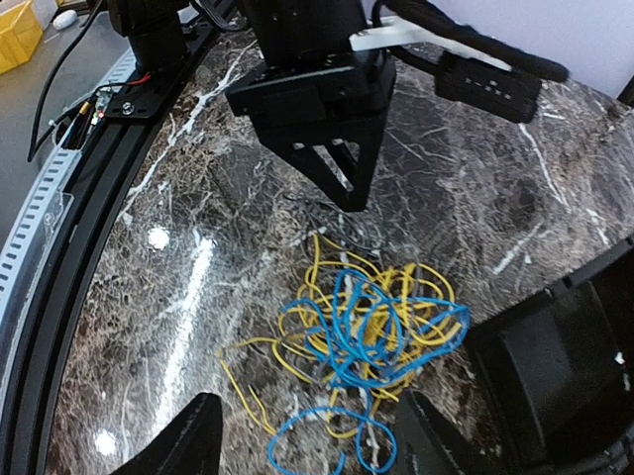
To slide the marble away from the centre of the photo, which side of it should you push on, right or left?
Left.

Is a small leftward camera yaw a good way to centre the marble?
No.

